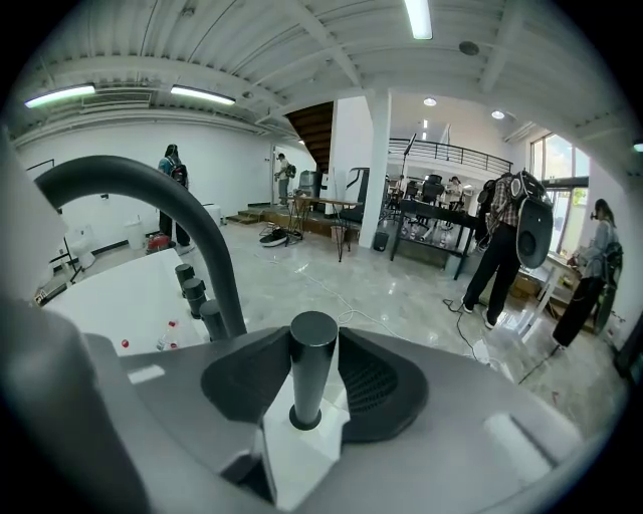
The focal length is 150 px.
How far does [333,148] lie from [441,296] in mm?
2945

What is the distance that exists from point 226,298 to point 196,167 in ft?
14.860

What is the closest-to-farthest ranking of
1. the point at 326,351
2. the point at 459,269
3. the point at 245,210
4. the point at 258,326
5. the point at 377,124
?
1. the point at 326,351
2. the point at 258,326
3. the point at 459,269
4. the point at 377,124
5. the point at 245,210

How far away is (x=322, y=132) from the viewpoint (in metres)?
3.301

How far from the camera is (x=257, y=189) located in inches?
180.06

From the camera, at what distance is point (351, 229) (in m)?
2.648

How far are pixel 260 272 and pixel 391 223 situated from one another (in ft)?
8.680

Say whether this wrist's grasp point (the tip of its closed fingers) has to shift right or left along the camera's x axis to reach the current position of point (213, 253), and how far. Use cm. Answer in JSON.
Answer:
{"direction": "left", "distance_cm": 8.2}

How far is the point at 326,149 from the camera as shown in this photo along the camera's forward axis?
3767mm

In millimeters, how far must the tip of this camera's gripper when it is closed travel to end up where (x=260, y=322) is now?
1073

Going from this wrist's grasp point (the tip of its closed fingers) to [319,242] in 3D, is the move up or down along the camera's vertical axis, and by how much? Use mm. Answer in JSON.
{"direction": "up", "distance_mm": 257}

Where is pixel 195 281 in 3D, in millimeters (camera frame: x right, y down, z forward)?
(-271, 61, 281)

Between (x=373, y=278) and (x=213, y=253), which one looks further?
(x=373, y=278)

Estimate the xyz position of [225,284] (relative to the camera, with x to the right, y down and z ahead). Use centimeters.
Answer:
(-8.9, 2.9, 13.2)

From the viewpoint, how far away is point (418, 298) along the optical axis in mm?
1319

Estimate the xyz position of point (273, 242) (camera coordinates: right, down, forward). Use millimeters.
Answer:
(-678, -180, 2270)

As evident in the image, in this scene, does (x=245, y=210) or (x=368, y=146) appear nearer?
(x=368, y=146)

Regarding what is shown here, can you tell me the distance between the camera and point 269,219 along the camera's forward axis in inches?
148.06

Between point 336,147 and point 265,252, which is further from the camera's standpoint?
point 336,147

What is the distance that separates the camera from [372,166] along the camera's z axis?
6.966 ft

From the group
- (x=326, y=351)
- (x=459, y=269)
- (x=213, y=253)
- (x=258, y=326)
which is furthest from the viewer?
(x=459, y=269)

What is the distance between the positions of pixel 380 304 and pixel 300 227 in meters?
2.361

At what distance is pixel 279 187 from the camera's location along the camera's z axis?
186.22 inches

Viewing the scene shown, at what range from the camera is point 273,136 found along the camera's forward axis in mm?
4185

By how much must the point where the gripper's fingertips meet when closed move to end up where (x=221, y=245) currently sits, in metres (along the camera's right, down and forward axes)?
(-0.077, -0.061, 0.013)

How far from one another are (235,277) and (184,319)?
1.332 metres

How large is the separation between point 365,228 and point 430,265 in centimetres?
120.0
